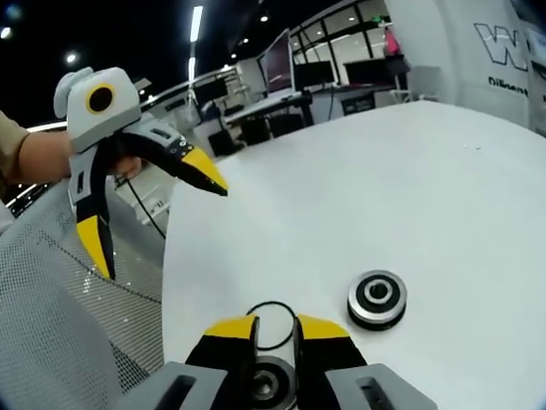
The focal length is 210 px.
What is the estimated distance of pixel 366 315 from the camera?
0.11m

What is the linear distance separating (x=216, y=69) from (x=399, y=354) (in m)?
4.98

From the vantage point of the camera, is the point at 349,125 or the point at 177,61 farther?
the point at 177,61

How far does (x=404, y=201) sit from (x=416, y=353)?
0.573ft

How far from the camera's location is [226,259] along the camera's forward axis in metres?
0.22

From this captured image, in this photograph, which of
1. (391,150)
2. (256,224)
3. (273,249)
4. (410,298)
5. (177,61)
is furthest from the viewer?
(177,61)

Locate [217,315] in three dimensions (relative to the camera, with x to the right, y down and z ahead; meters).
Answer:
(-0.049, 0.096, 0.159)

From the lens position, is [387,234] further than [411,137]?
No

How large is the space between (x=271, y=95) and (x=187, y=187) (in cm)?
57.1

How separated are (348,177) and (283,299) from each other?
0.677 ft

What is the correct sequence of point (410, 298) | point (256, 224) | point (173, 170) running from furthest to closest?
point (256, 224) → point (173, 170) → point (410, 298)

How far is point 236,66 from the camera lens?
12.356 ft

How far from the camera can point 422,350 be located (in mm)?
85

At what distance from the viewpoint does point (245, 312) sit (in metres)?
0.16

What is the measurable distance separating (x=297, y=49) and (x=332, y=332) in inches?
179.80

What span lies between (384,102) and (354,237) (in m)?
2.10

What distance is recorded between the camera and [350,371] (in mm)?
50

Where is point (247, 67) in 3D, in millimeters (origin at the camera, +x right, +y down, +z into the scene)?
(-565, -2966, 3802)

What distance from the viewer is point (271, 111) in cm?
66.5

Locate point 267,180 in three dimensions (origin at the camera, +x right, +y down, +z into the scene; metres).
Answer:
(-0.010, -0.042, 0.361)

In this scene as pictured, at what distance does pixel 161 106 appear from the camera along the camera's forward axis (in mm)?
3516

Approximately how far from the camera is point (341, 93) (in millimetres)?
1661

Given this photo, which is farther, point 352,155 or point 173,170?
point 352,155
